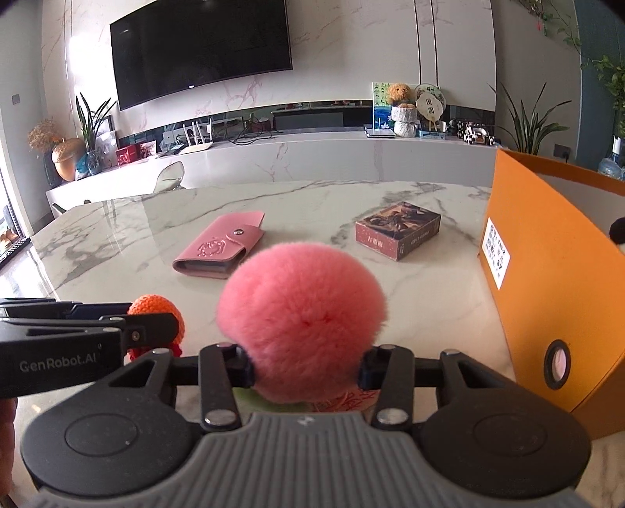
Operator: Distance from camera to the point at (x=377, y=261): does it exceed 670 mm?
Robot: nope
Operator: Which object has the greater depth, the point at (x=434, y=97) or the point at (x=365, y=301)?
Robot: the point at (x=434, y=97)
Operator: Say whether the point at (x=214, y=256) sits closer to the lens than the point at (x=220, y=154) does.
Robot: yep
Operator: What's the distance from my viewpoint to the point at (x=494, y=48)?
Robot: 1072 mm
